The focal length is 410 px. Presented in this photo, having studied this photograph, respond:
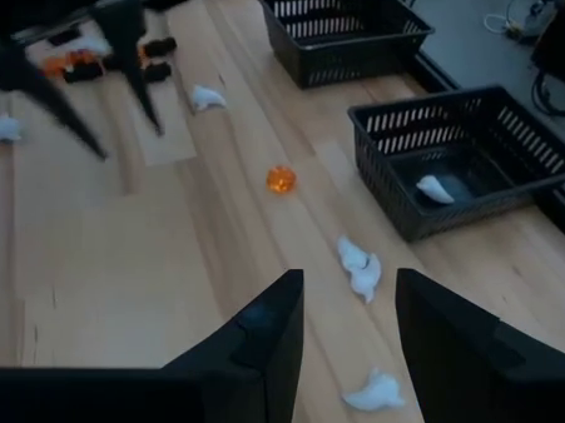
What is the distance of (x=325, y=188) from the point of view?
0.328 meters

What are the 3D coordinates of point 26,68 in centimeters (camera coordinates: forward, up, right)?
(24.2, 8.2, -14.6)

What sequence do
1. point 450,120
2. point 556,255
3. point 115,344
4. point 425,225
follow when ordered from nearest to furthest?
point 115,344, point 425,225, point 556,255, point 450,120

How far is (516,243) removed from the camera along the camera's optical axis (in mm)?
303

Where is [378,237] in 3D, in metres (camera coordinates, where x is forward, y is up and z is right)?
(0.300, -0.019, 0.073)

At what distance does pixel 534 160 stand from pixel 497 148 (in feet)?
0.118

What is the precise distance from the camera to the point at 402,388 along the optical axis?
23.0 centimetres

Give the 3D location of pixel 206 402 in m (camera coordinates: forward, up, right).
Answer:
(0.038, -0.018, -0.007)

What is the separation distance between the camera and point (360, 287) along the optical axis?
26.9 centimetres

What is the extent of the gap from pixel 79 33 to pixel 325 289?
15.41 inches

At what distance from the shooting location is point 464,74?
1968 mm

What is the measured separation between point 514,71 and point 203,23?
6.771ft

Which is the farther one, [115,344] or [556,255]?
[556,255]

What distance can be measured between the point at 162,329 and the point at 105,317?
3.5 cm

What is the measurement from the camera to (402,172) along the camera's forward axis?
1.120ft

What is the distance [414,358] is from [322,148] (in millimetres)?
285

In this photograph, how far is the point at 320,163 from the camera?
34.6 cm

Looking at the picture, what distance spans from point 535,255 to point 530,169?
0.249 feet

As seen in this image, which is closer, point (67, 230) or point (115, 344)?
point (115, 344)

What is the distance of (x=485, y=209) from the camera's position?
0.284 meters

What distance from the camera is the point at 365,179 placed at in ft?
1.081

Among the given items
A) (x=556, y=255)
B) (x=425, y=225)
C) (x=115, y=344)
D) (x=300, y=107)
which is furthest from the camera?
(x=300, y=107)

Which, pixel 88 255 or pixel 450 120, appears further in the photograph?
pixel 450 120
